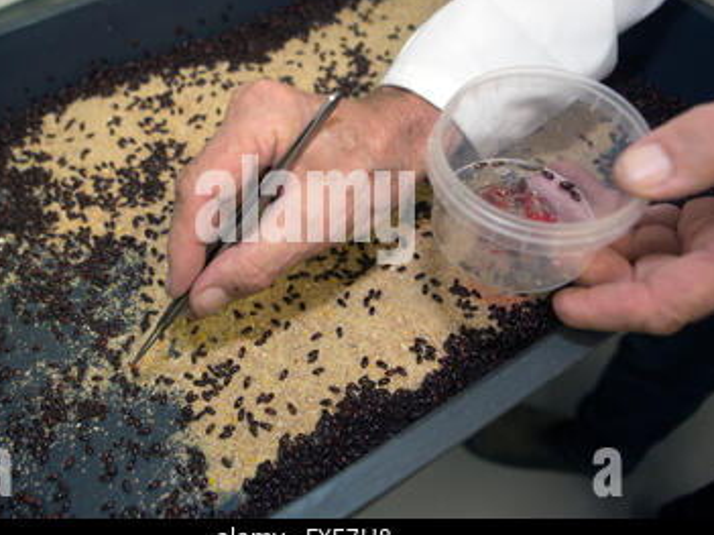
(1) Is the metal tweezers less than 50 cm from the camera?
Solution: Yes
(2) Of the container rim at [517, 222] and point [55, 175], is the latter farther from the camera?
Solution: Yes
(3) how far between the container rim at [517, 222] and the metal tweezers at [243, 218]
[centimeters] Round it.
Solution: Approximately 10 cm
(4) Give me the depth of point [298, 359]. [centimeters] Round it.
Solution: Approximately 32 cm
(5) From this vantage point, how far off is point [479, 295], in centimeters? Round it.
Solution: Approximately 33 cm
